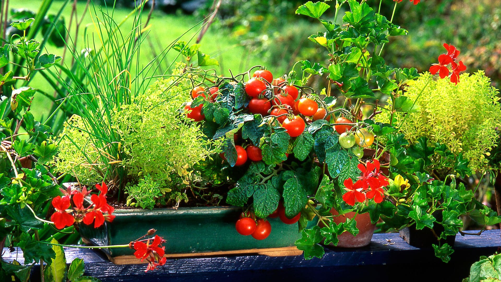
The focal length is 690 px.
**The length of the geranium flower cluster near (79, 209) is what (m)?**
It comes to about 0.080 meters.

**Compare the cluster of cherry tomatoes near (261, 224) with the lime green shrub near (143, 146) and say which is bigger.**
bigger is the lime green shrub

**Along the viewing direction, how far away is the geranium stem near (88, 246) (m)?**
Around 0.967 meters.

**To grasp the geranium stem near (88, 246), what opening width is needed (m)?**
I'd say 0.003 meters.

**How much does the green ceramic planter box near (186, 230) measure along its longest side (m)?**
0.363 meters or so.

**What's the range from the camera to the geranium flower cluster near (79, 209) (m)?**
That's 0.886 meters.

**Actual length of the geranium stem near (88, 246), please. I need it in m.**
Approximately 0.119 meters.

